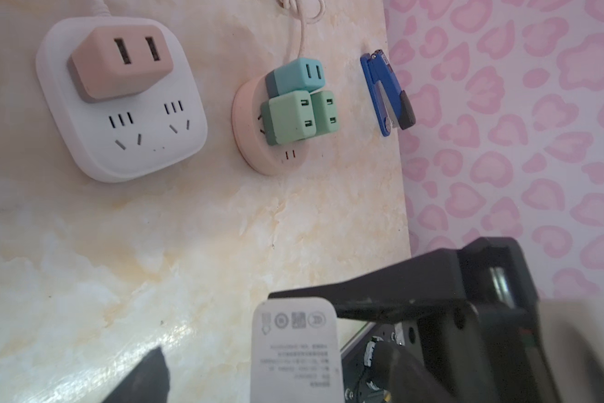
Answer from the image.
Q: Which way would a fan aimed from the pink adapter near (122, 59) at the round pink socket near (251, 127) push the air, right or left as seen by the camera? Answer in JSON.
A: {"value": "right"}
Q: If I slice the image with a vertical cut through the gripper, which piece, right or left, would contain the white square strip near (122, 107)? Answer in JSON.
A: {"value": "left"}
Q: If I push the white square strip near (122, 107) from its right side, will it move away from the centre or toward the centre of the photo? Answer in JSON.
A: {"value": "away from the centre"}
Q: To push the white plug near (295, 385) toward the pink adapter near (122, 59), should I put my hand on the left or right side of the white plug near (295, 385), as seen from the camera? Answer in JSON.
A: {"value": "right"}
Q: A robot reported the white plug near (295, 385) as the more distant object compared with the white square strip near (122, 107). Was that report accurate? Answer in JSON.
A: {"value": "no"}
